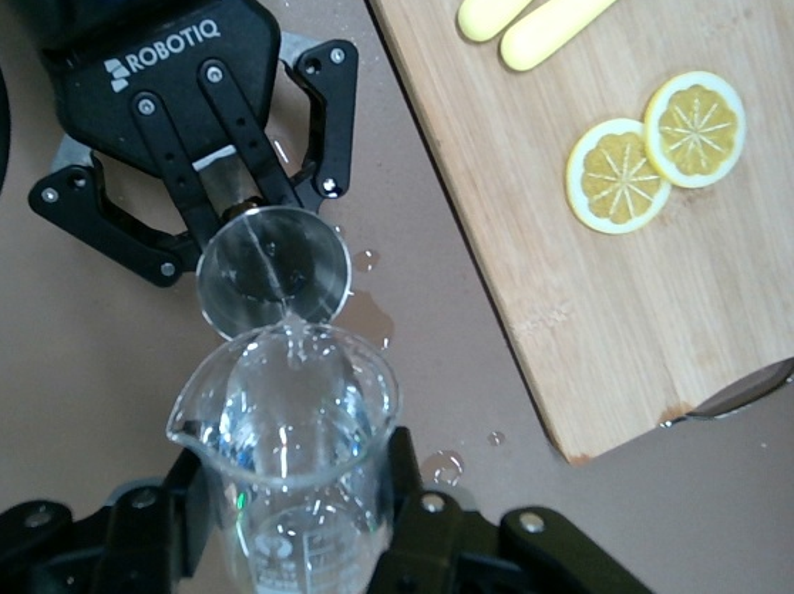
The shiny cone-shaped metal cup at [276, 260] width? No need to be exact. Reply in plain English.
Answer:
2 inches
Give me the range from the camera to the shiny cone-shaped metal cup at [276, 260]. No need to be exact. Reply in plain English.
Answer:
Close to 6 inches.
